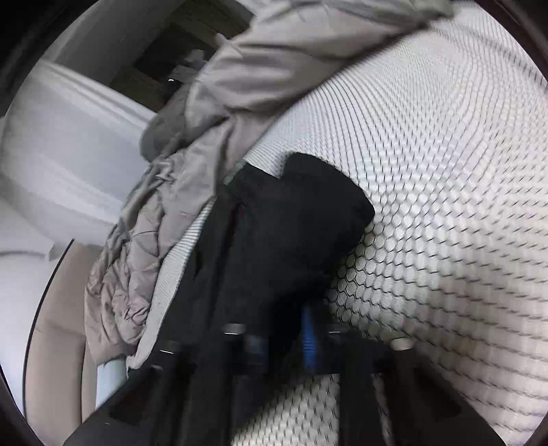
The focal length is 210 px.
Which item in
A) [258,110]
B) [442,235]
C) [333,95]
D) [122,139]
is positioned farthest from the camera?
[122,139]

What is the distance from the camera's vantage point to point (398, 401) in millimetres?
44

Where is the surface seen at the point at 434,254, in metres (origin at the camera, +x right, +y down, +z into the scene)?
(0.100, 0.012, 0.114)

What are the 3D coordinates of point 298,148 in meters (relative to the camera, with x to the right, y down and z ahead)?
(0.024, -0.127, 0.293)

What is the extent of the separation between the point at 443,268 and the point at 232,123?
48.6 cm

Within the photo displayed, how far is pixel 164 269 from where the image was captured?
611 mm

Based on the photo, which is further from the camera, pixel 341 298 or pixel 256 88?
pixel 256 88

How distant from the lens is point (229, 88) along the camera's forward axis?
1.180 feet

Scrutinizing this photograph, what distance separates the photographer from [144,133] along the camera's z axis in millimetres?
648

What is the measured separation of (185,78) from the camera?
8.052 feet

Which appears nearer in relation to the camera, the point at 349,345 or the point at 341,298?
the point at 349,345

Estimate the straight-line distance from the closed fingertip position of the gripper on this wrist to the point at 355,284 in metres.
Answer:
0.057

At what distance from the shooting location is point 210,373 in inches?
2.32

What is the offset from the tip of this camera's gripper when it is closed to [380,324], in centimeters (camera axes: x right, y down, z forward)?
(6.3, 2.1, -0.8)

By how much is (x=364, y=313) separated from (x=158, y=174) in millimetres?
680

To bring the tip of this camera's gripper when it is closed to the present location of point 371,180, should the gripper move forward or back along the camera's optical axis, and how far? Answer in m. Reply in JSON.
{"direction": "forward", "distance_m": 0.048}

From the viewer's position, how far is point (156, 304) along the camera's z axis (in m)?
0.570

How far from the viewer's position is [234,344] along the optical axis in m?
0.078

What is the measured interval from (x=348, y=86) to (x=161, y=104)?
12.469 feet

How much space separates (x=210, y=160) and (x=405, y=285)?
0.480m

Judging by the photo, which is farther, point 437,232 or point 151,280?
point 151,280

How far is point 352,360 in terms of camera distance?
0.065m

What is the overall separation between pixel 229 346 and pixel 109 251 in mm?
1021

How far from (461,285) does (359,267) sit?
0.079 metres

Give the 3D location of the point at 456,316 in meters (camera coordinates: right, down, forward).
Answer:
(0.099, 0.045, 0.084)

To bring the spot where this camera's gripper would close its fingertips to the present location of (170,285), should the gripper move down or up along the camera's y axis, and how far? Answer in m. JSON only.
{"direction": "down", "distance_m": 0.094}

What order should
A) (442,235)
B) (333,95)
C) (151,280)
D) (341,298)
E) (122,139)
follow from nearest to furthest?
(442,235), (341,298), (333,95), (151,280), (122,139)
